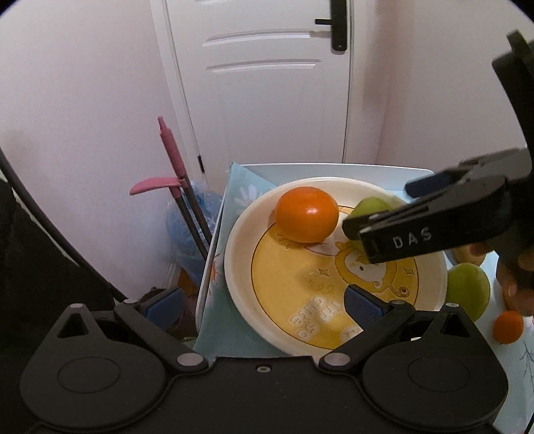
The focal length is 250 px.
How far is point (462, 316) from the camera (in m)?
0.070
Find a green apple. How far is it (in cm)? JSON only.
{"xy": [468, 283], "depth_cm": 15.0}
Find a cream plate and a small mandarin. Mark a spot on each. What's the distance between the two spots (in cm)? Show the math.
Cream plate: at (286, 286), depth ≈ 21.4 cm
Small mandarin: at (306, 213), depth ≈ 21.1 cm
Gap across the image ≈ 6.6 cm
Depth gap = 21.4 - 21.1 = 0.3 cm
Distance = √(gap across the image² + depth gap²) = √(6.6² + 0.3²) = 6.6 cm
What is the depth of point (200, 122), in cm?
110.7
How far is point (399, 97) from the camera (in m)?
0.818
